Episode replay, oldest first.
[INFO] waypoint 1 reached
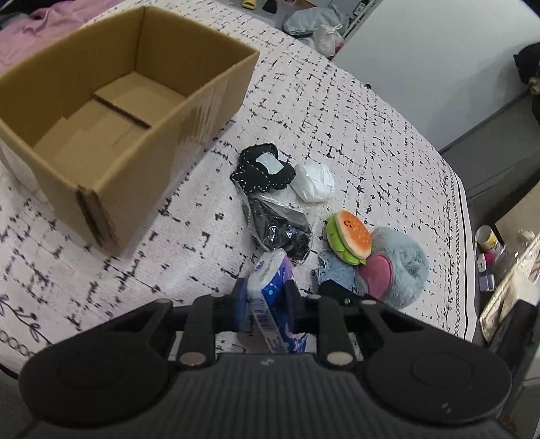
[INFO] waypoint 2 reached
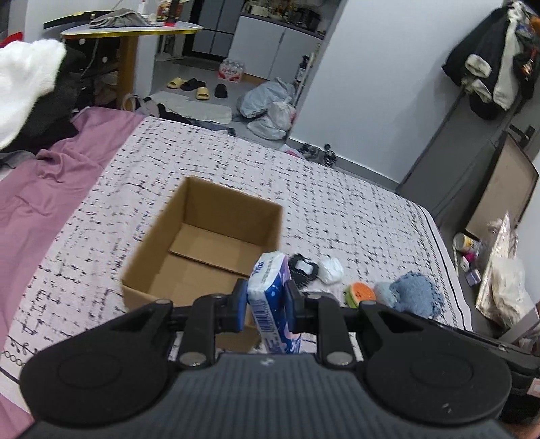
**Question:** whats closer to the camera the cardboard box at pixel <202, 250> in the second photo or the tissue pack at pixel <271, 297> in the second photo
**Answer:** the tissue pack

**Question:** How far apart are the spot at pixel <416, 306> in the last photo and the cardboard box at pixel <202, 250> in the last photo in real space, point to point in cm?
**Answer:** Roughly 30.6 cm.

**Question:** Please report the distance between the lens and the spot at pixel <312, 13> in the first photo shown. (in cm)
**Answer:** Maybe 113.1 cm.

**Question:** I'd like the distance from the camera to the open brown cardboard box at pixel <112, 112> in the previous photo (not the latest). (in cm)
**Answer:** Depth: 20.7 cm.

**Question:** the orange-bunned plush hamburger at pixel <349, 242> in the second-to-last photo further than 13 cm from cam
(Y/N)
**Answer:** Y

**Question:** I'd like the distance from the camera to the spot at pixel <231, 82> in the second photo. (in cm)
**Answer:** Looks like 219.1 cm.

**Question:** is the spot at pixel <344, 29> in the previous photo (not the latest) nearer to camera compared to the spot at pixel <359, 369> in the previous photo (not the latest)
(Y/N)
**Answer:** N

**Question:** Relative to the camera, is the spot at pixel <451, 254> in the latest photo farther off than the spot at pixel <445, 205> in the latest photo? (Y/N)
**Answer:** N

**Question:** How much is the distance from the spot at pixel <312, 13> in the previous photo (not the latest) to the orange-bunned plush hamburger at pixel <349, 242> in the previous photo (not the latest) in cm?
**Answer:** About 162.7 cm.

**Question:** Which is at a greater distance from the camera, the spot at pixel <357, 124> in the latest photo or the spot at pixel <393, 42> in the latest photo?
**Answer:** The spot at pixel <357, 124> in the latest photo is deeper.

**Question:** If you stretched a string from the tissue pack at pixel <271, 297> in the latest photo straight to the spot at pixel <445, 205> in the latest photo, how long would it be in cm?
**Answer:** About 148.0 cm, straight-line.

